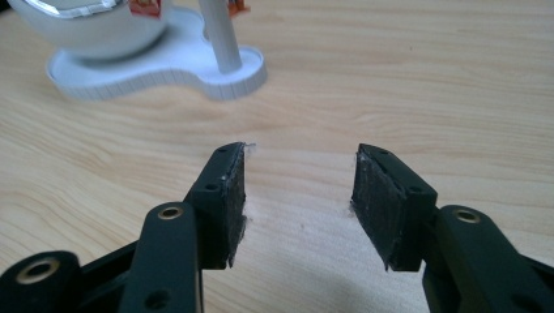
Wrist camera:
1. Please tell me the depth of the bowl at pixel (x=92, y=22) as seen from the camera. Use cm.
~22.6 cm
2. Please tell me the depth of the spot at pixel (x=64, y=67) as seen from the camera. Use cm.
~28.5 cm
3. Please tell me the depth of the spot at pixel (x=404, y=244) as seen from the camera. Use cm.
~7.7 cm
4. Please tell me the depth of the spot at pixel (x=67, y=180) as seen from the camera. Use cm.
~19.7 cm
5. Please tell me the depth of the spot at pixel (x=171, y=119) as seen from the camera. Use cm.
~22.6 cm
6. Please tell me the depth of the spot at pixel (x=322, y=137) as seen from the camera. Use cm.
~19.0 cm
